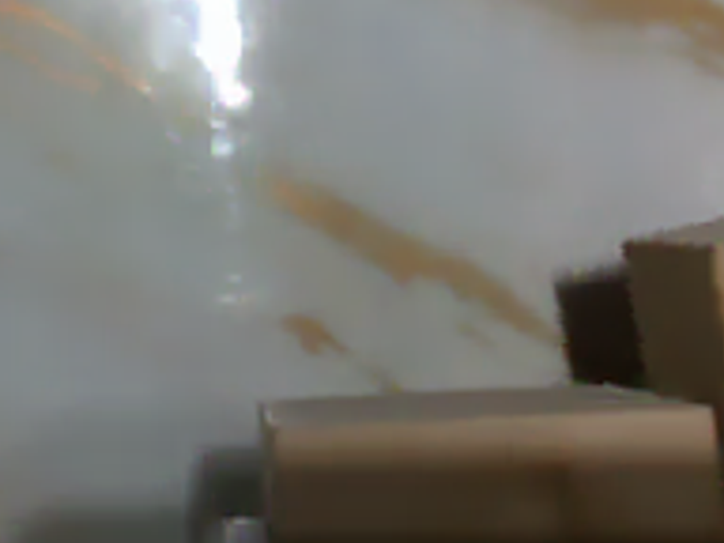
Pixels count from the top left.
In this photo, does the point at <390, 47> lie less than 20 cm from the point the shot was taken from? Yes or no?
no

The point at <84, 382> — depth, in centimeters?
34.9 cm

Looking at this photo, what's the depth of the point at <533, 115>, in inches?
14.2 in

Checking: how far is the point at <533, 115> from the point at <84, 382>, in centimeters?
10.9 cm

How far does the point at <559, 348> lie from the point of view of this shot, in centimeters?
36.3 cm

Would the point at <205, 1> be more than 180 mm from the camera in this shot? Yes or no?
yes

